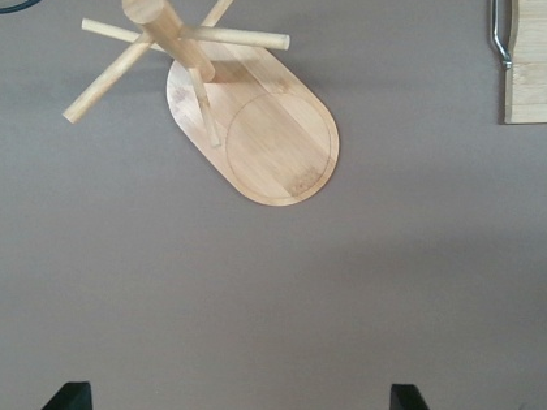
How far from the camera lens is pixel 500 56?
582 mm

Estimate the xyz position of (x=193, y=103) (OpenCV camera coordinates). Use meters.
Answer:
(-0.090, -0.114, 0.574)

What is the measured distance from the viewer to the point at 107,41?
22.63 inches

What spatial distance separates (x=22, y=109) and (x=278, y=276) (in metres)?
0.355

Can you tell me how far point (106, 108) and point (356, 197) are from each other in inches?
12.13

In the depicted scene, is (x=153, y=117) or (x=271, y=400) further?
(x=271, y=400)

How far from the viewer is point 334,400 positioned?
0.628 m

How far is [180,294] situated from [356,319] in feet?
0.712

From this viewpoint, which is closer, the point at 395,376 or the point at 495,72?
the point at 495,72

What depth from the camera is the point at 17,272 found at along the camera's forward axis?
603 millimetres

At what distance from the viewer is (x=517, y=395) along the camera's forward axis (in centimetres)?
63.1

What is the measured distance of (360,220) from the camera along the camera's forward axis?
0.602 m

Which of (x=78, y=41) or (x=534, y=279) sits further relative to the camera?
(x=534, y=279)

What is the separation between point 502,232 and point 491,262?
0.126ft

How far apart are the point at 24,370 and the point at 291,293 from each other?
1.137 feet

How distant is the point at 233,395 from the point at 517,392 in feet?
1.183

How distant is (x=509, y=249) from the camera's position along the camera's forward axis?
609 millimetres

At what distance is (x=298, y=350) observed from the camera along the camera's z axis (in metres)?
0.620

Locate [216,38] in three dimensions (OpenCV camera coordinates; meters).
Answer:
(-0.038, -0.111, 0.341)

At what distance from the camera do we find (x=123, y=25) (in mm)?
573

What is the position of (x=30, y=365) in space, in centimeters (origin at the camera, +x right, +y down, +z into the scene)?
(-30.2, 20.0, 61.7)
